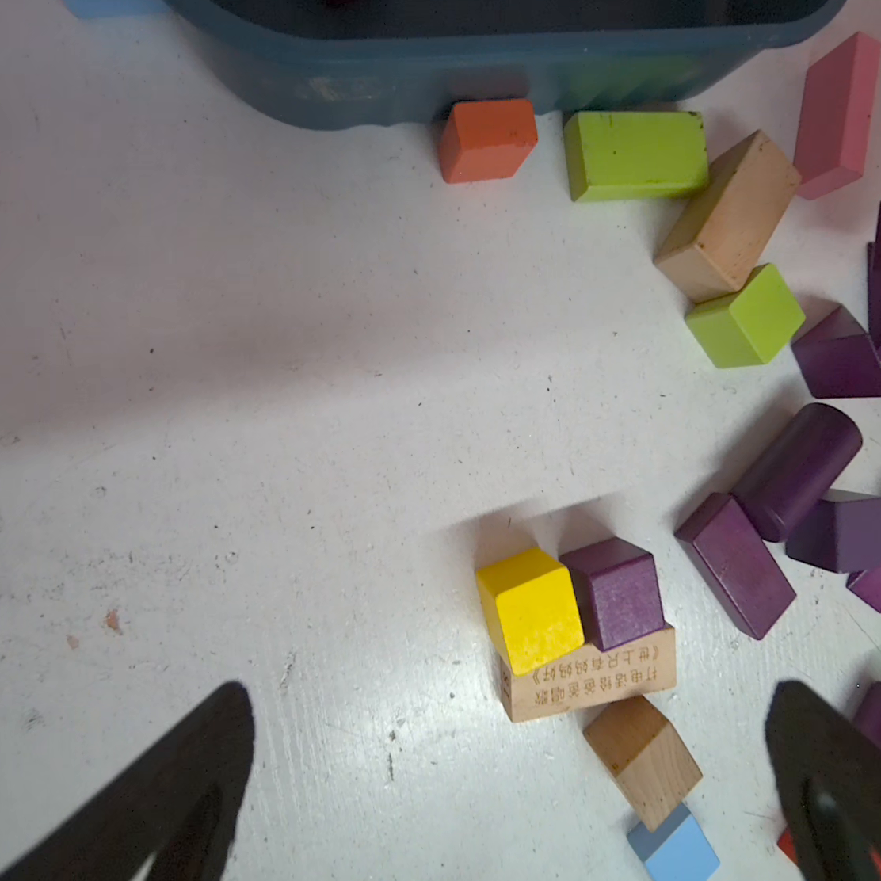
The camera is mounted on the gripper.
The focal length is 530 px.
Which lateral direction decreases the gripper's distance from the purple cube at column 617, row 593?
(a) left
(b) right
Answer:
(b) right
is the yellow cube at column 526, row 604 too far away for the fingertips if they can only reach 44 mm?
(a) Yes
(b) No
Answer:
(a) Yes
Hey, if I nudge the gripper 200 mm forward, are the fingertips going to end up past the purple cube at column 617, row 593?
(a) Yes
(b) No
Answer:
(a) Yes
